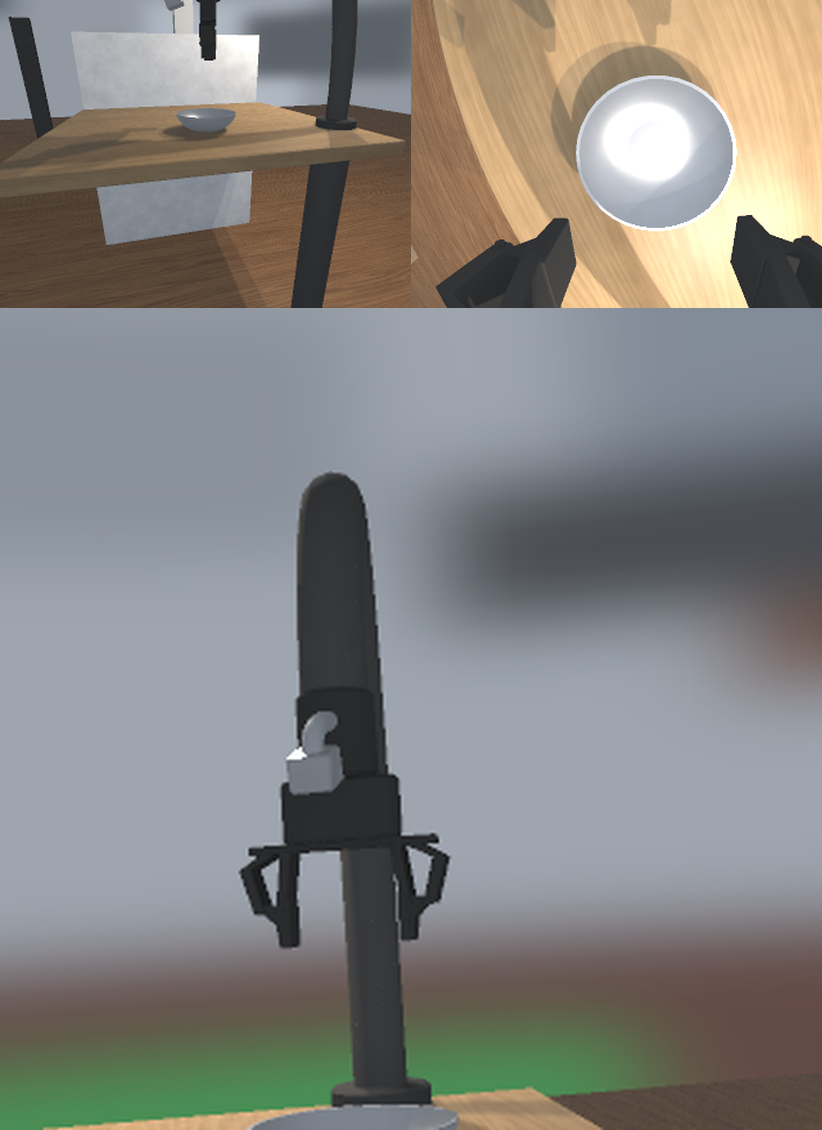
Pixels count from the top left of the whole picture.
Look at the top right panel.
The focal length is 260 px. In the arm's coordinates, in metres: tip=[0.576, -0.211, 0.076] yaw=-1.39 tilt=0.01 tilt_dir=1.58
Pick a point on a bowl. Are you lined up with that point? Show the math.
Bowl: pixel (656, 152)
Where the gripper would land: (653, 156)
Gap right in the image ≈ 0.003 m
Gap up in the image ≈ 0.004 m
Image right, in the arm's axes = (cos(yaw), sin(yaw)) = (cos(-1.39), sin(-1.39)) = (0.180, -0.984)
Image up, in the arm's axes = (-sin(yaw), cos(yaw)) = (0.984, 0.180)
Move = gap right × image right + gap up × image up = 0.003 × (0.180, -0.984) + 0.004 × (0.984, 0.180) = (0.004, -0.002) m
Goal = tip + move = (0.576, -0.211) + (0.004, -0.002) = (0.580, -0.213) m
Length of the move = √(0.004² + (-0.002)²) = 0.004 m
Lined up (within 0.02 m)? 0.004 < 0.02, so yes
